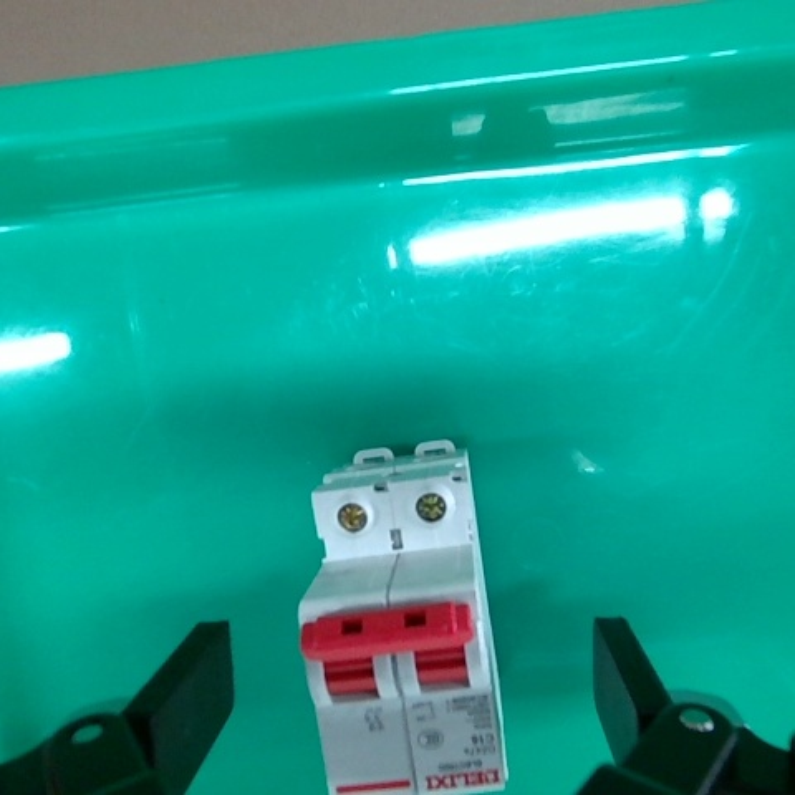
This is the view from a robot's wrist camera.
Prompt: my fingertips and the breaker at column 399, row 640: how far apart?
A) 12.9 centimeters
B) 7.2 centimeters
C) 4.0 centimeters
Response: C

